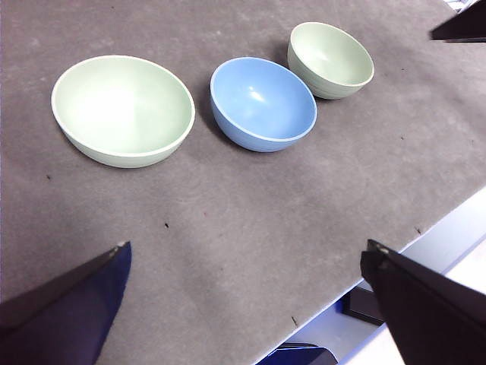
the pale green bowl at x=122, y=110 depth (from camera):
15.9 inches
width of the pale green bowl at x=122, y=110:
5.3 inches
depth reading for the blue bowl at x=263, y=103:
18.8 inches
